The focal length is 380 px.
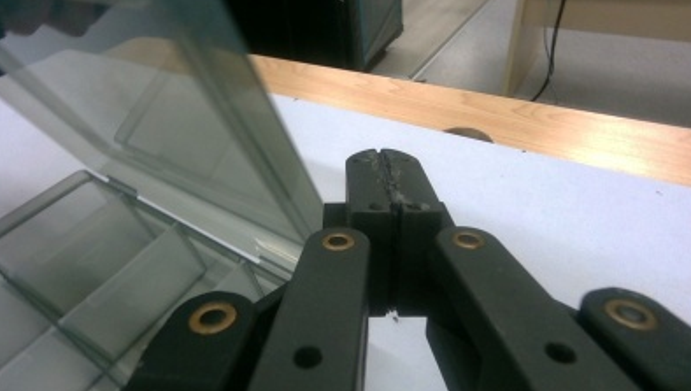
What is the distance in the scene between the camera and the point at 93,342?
0.575ft

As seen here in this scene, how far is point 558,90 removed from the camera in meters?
1.58

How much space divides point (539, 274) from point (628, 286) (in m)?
0.04

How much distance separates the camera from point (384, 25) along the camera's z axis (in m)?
1.80

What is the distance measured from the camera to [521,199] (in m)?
0.23

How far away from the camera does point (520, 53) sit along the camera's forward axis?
4.730 ft

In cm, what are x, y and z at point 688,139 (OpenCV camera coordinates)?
(26.0, -4.3, 28.2)

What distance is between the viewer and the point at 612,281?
7.34 inches

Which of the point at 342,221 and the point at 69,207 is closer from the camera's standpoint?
the point at 342,221

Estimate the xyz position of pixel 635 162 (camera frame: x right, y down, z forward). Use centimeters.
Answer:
(21.3, -2.4, 27.3)

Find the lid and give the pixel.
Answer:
[156, 113]

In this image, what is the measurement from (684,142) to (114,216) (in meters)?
0.39

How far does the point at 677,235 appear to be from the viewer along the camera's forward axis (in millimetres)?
199

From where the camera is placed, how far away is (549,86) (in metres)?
1.60

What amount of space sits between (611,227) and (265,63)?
402mm

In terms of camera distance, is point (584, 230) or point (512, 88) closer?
point (584, 230)

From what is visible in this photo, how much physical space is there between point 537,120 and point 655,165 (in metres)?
0.09

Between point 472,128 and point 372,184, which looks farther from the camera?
point 472,128
